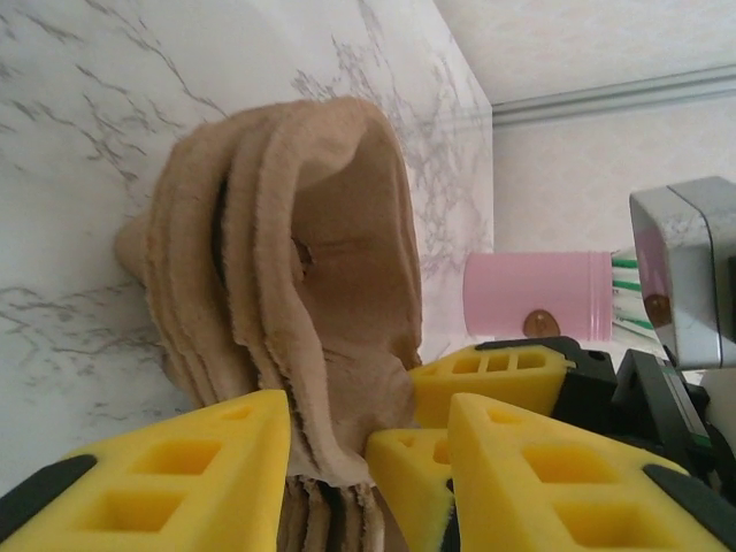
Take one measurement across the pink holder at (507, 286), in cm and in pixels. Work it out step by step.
Actual size: about 15.5 cm
Edge pixels: (464, 296), (612, 296)
Size in the image = 612 - 464 = 148 px
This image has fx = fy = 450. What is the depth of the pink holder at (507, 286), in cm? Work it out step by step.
Depth = focal length * actual size / size in the image = 450 * 15.5 / 148 = 47.1 cm
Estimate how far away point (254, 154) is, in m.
0.095
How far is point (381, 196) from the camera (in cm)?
16.5
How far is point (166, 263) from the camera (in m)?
0.094
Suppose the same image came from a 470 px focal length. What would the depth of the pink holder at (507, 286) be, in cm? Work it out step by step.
Depth = focal length * actual size / size in the image = 470 * 15.5 / 148 = 49.2 cm
